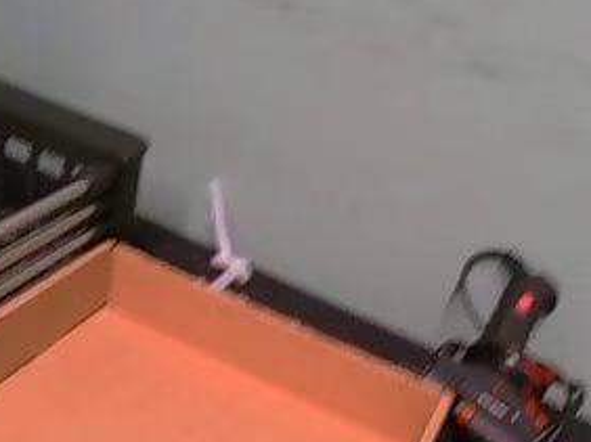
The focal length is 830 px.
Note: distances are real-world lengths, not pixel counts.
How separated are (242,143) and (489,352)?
20.7cm

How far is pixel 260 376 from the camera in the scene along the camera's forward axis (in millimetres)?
431

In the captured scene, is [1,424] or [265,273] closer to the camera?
[1,424]

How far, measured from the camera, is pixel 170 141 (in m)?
0.548

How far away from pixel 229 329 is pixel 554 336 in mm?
187

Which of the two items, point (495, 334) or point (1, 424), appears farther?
point (495, 334)

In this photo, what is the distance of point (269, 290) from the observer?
517mm

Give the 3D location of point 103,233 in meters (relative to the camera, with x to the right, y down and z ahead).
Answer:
(-0.102, 0.007, 0.447)

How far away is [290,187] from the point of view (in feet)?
1.697

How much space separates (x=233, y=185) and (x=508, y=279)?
0.182 m

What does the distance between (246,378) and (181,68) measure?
0.205m

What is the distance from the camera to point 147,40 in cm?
53.3

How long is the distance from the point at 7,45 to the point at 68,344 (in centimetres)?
25.7

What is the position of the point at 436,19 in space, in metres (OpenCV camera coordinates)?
(0.074, -0.104, 0.446)

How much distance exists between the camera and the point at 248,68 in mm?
505

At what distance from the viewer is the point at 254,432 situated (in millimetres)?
393

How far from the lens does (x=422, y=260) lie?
1.613 feet

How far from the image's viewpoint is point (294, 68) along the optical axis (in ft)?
1.613

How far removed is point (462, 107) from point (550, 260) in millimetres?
97

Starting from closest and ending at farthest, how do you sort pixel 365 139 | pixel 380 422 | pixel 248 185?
1. pixel 380 422
2. pixel 365 139
3. pixel 248 185

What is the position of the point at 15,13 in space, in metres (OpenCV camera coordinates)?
(-0.186, -0.136, 0.574)

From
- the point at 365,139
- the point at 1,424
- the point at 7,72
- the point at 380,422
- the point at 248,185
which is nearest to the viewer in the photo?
the point at 1,424

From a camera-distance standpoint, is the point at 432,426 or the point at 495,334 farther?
the point at 495,334
